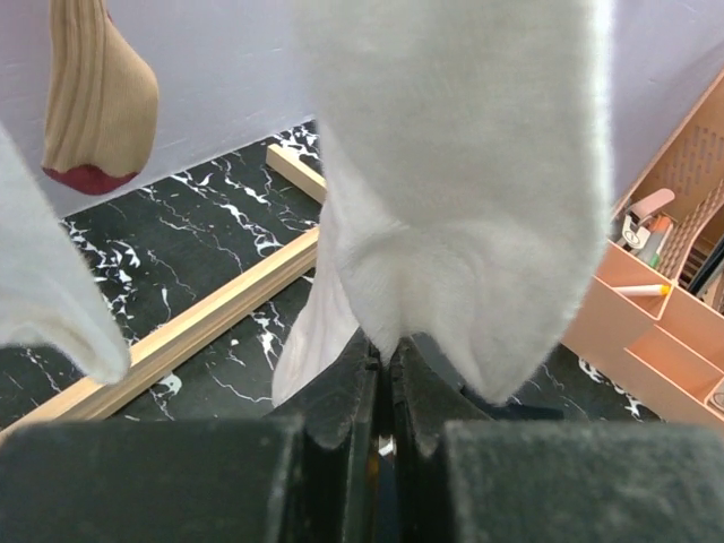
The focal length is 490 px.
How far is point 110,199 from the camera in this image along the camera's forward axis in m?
0.473

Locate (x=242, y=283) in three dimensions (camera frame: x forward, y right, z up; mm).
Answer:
(390, -93, -9)

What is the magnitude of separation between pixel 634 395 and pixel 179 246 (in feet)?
1.484

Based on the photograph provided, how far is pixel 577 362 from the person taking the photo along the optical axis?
46.9 centimetres

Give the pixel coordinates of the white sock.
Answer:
(466, 204)

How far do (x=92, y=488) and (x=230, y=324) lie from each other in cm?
38.4

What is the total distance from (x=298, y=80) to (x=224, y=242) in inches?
9.03

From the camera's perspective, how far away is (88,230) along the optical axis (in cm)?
44.6

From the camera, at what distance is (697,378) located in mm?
427

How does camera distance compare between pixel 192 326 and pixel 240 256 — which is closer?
pixel 192 326

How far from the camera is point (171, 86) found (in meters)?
0.458

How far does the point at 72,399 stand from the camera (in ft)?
0.998

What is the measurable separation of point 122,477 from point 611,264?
1.642 feet

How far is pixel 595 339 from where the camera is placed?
17.78 inches

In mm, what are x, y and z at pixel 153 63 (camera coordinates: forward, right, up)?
(433, -180, 180)

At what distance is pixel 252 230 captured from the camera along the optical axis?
49.0 centimetres

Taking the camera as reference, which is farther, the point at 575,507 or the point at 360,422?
the point at 360,422

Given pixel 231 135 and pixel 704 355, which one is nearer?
pixel 704 355
